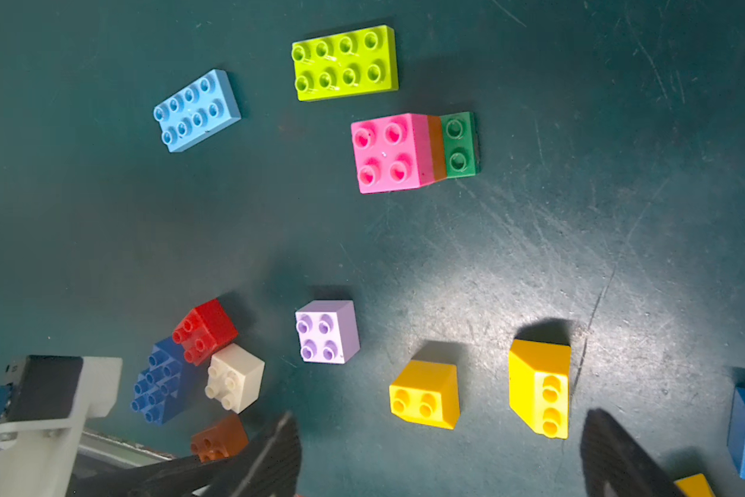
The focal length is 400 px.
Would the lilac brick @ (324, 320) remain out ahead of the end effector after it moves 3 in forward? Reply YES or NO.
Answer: YES
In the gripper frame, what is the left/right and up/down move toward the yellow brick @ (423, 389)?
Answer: 0.2 in to the left; 3.7 in down
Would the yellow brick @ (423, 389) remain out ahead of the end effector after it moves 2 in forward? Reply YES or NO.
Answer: YES
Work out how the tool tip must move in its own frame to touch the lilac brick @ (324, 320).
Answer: 2.6 in to the left; 3.1 in down; 5.1 in forward
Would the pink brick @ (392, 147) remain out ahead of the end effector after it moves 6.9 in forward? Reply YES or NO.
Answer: NO
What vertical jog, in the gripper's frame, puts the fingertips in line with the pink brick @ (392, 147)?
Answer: 1.2 in up
